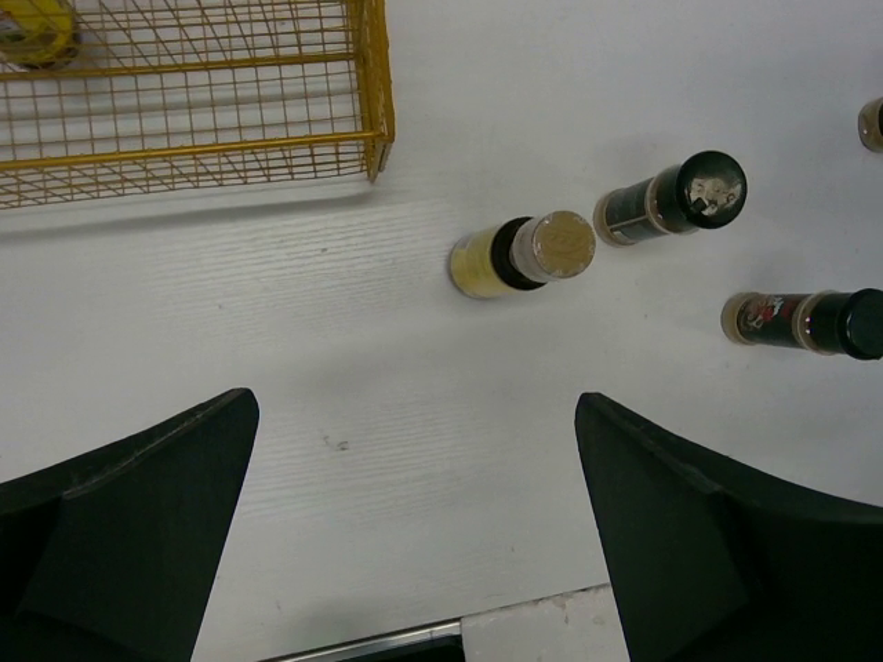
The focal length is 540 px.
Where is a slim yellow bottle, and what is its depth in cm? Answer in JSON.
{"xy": [37, 28], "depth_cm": 25.4}
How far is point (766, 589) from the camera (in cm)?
6.4
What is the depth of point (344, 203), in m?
0.350
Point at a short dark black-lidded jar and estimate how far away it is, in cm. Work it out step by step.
Location: (700, 193)
Endpoints: (658, 174), (684, 233)
Span in pixels = √((684 − 658)² + (233 − 174)²) = 64 px
Physical span ≈ 3.6 cm
Distance = focal length × physical span / span in pixels = 540 × 3.6 / 64 = 30.4 cm
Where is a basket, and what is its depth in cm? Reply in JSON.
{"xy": [163, 95], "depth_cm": 32.6}
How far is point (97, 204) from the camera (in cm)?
32.7
